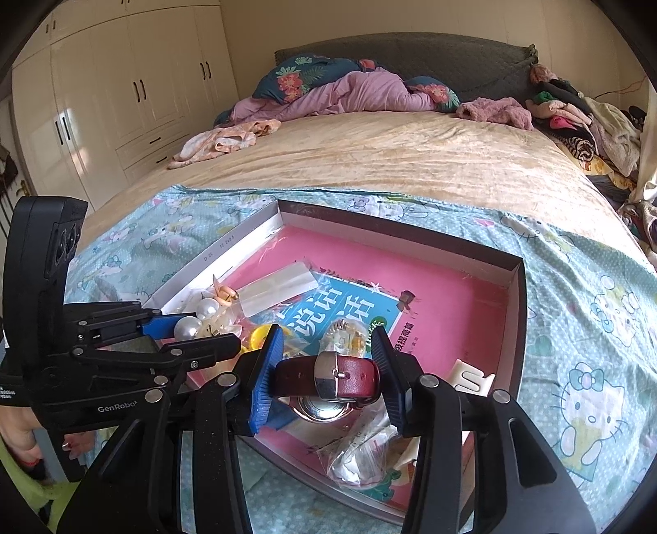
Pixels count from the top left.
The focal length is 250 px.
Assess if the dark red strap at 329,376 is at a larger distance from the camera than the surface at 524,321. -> No
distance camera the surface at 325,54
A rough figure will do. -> 1475 mm
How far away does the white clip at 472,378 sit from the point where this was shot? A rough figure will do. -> 115 mm
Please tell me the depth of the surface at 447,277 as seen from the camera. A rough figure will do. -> 226 mm
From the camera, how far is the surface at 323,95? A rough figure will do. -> 1163 mm
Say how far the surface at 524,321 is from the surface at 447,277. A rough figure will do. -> 97 mm
